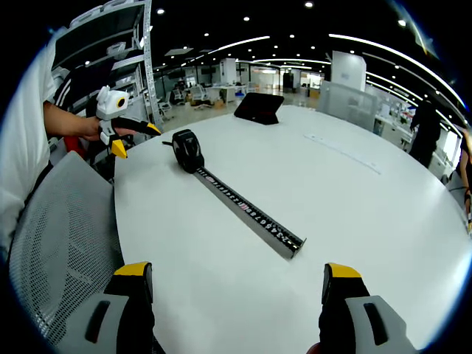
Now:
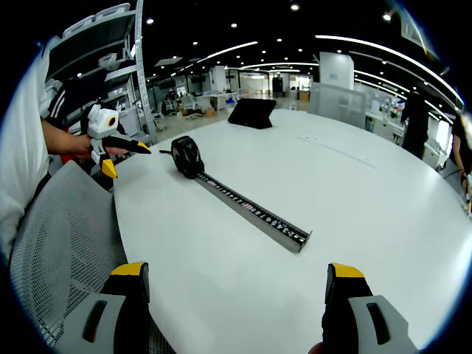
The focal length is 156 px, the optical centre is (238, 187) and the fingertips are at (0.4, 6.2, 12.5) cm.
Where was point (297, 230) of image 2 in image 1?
[291, 235]
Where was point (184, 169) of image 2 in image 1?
[183, 163]
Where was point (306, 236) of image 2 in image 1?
[300, 243]
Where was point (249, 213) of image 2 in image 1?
[244, 214]
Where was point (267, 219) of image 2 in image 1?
[262, 221]
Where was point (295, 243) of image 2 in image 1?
[288, 249]
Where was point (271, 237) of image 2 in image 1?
[264, 240]
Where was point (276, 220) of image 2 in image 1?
[271, 223]
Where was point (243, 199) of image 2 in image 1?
[240, 198]
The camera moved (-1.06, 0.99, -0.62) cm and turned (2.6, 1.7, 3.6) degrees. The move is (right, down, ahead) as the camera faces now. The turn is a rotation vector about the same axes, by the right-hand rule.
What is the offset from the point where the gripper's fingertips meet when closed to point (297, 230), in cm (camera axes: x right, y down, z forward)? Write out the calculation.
Match in image 1: (291, 235)
Lens distortion: small
With the camera's turn undone = (291, 235) rotated by (-2.6, -1.7, -3.6) degrees = (290, 239)
Parallax in y = 239 - 230 = 9 px, too small to triangulate
Estimated depth: about 18.7 cm
Right of the camera: about 7.5 cm
Down from the camera: about 5.5 cm
Offset = (right, down, depth) - fingertips = (7.5, 5.5, 18.7) - (0.4, 6.2, 12.5) = (7.1, -0.7, 6.2) cm
Between the fingers? no
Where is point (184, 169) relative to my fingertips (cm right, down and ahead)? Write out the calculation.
Match in image 1: (183, 163)
Lens distortion: small
With the camera's turn undone = (183, 163) rotated by (-2.6, -1.7, -3.6) degrees = (177, 174)
Parallax in x = 177 - 184 = -7 px, too small to triangulate
Estimated depth: about 32.4 cm
Right of the camera: about -11.9 cm
Down from the camera: about -3.9 cm
Offset = (right, down, depth) - fingertips = (-11.9, -3.9, 32.4) - (0.4, 6.2, 12.5) = (-12.3, -10.1, 19.9) cm
Between the fingers? no
